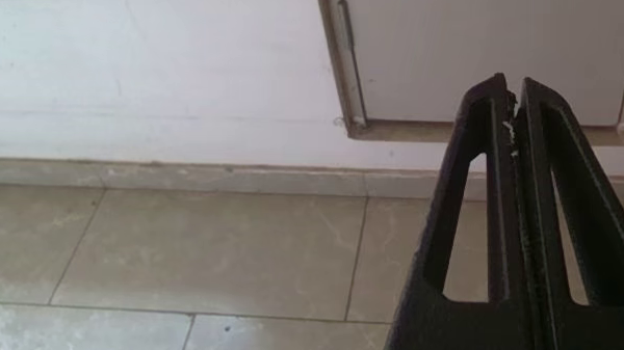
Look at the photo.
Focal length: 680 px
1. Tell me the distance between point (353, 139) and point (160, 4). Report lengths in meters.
0.435
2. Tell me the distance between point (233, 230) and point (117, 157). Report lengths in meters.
0.299
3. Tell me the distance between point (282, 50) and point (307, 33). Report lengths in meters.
0.062
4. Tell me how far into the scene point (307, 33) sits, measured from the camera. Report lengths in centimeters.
117.4
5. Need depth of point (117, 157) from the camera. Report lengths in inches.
61.5
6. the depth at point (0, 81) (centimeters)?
143.8
